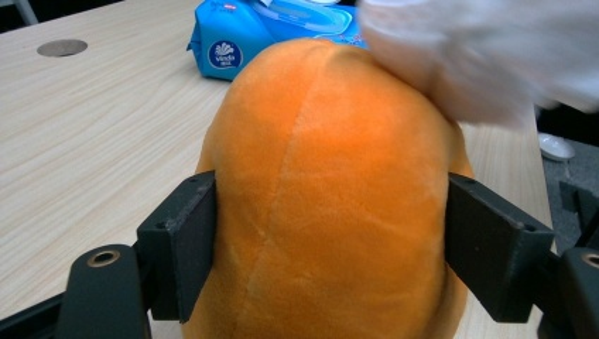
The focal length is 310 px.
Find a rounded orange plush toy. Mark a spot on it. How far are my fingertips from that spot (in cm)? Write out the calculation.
Where the fingertips would meet: at (325, 190), depth ≈ 11.4 cm
Rounded orange plush toy: at (332, 205), depth ≈ 7.3 cm
Ahead = object depth - fingertip depth = 7.3 - 11.4 = -4.1 cm
Right of the fingertips ≈ -0.2 cm
Down from the fingertips ≈ 0.1 cm
Straight-line distance = √(ahead² + right² + down²) = √((-4.1)² + (-0.2)² + 0.1²) = 4.1 cm
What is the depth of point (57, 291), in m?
0.163
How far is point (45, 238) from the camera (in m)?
0.184
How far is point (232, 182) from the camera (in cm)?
8.2
